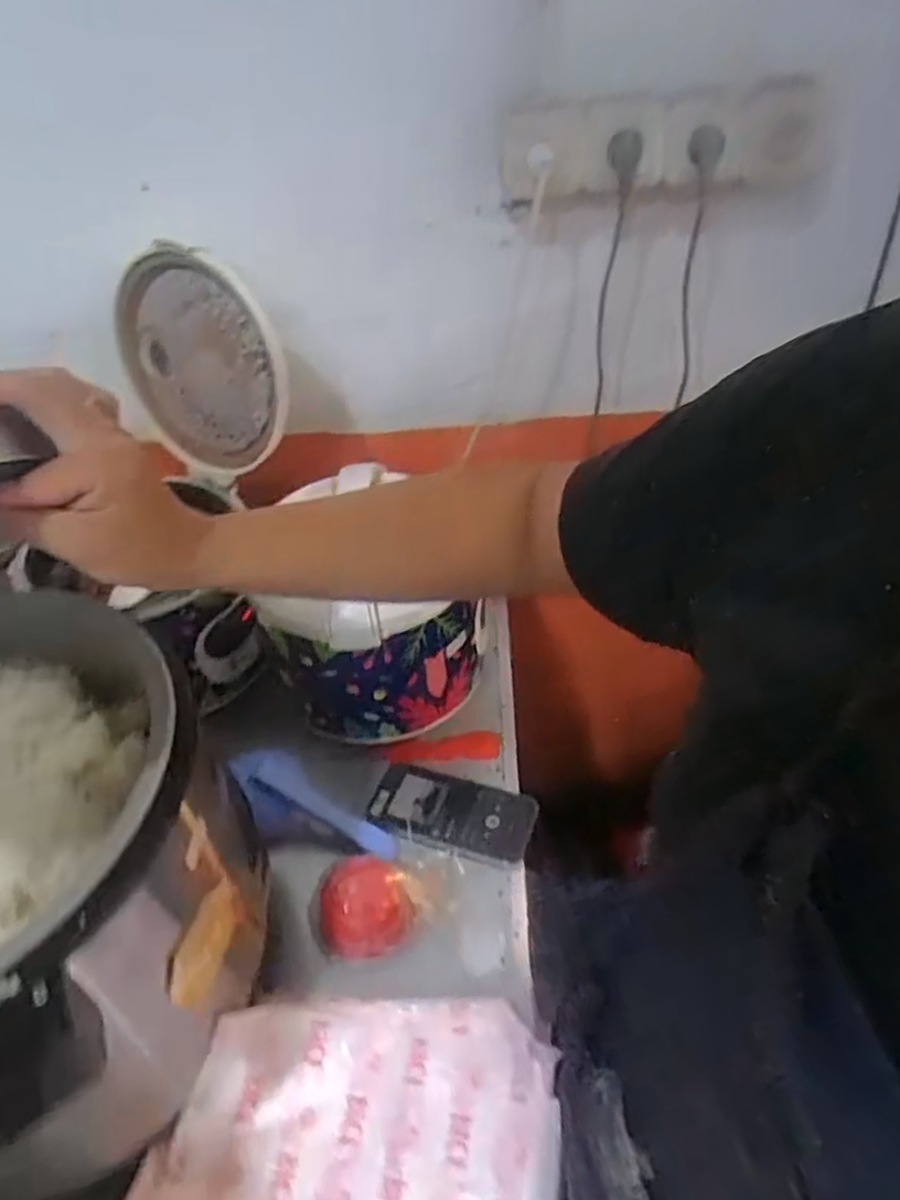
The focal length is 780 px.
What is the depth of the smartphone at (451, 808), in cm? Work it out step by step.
Edges: (373, 792), (532, 837)
Physical size parallel to the image plane ≈ 17.2 cm
Size in pixels = √((532 - 373)² + (837 - 792)²) = 165 px
Depth = focal length × physical size / size in pixels = 780 × 17.2 / 165 = 81.3 cm
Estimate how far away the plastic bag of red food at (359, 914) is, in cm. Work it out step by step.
Edges: (364, 855), (363, 959)
Physical size parallel to the image plane ≈ 9.7 cm
Size in pixels = √((364 - 363)² + (959 - 855)²) = 104 px
Depth = focal length × physical size / size in pixels = 780 × 9.7 / 104 = 72.7 cm
